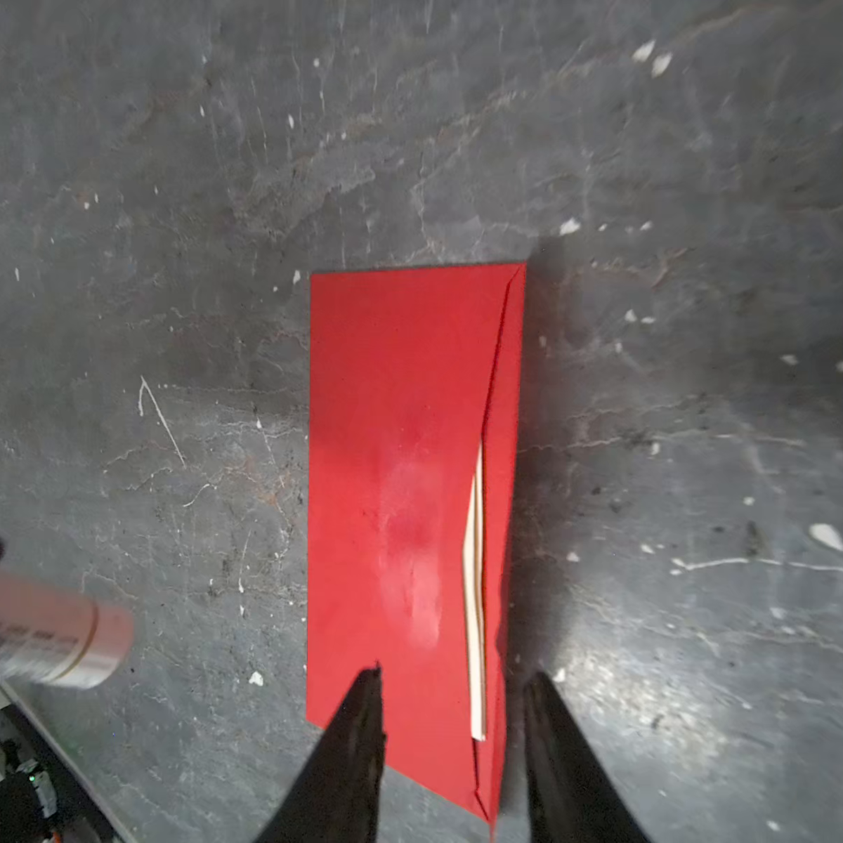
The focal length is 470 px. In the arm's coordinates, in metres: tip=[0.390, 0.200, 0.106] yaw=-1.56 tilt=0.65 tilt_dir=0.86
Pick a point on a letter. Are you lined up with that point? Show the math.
Letter: pixel (475, 584)
Going straight down, the gripper lands at: (573, 551)
Gap right in the picture ≈ -0.041 m
Gap up in the picture ≈ -0.020 m
Picture right, in the arm's axes = (cos(yaw), sin(yaw)) = (cos(-1.56), sin(-1.56)) = (0.011, -1.000)
Picture up, in the arm's axes = (-sin(yaw), cos(yaw)) = (1.000, 0.011)
Move = gap right × picture right + gap up × picture up = -0.041 × (0.011, -1.000) + (-0.020) × (1.000, 0.011) = (-0.020, 0.041) m
Goal = tip + move = (0.390, 0.200) + (-0.020, 0.041) = (0.370, 0.241) m
Distance to move = √((-0.020)² + 0.041²) = 0.046 m
Lined up (within 0.02 m)? 0.046 ≥ 0.02, so no
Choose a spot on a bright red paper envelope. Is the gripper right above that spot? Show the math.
Bright red paper envelope: pixel (397, 408)
Going straight down, the gripper lands at: (573, 551)
Gap right in the picture ≈ -0.079 m
Gap up in the picture ≈ 0.050 m
Picture right, in the arm's axes = (cos(yaw), sin(yaw)) = (cos(-1.56), sin(-1.56)) = (0.011, -1.000)
Picture up, in the arm's axes = (-sin(yaw), cos(yaw)) = (1.000, 0.011)
Move = gap right × picture right + gap up × picture up = -0.079 × (0.011, -1.000) + 0.050 × (1.000, 0.011) = (0.049, 0.080) m
Goal = tip + move = (0.390, 0.200) + (0.049, 0.080) = (0.439, 0.280) m
Distance to move = √(0.049² + 0.080²) = 0.094 m
Lined up (within 0.02 m)? 0.094 ≥ 0.02, so no
